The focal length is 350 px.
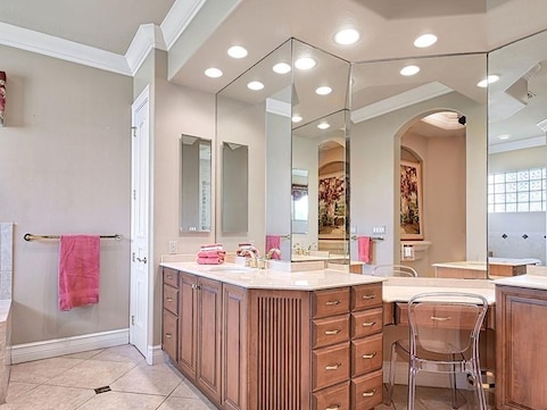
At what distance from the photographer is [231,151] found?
10.7 feet

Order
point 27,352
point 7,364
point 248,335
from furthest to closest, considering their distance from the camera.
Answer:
point 27,352
point 7,364
point 248,335

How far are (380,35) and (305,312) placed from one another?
5.99ft

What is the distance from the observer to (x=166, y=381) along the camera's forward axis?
2.56 meters

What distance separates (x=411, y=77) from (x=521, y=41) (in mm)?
680

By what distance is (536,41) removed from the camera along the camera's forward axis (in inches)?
92.5

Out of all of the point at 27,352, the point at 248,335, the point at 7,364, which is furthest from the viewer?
the point at 27,352

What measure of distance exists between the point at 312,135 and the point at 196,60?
1.05 metres

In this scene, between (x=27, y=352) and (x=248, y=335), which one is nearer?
(x=248, y=335)

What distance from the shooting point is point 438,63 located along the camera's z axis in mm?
2604

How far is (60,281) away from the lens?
2964mm

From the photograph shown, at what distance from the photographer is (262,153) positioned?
117 inches

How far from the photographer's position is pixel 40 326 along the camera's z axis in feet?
9.63

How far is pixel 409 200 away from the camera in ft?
8.80

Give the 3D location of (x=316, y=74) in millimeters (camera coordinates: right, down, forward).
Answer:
(317, -963, 2650)

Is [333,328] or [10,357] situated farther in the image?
[10,357]

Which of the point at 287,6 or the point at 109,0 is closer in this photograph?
the point at 287,6

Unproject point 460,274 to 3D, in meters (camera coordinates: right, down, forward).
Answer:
(1.33, 0.50, 2.53)

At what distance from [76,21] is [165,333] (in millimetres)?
2616

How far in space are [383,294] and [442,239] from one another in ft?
2.18

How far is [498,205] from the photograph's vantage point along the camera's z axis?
98.5 inches

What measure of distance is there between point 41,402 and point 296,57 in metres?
2.87

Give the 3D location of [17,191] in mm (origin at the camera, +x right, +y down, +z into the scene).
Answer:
(-2144, -112, 2886)
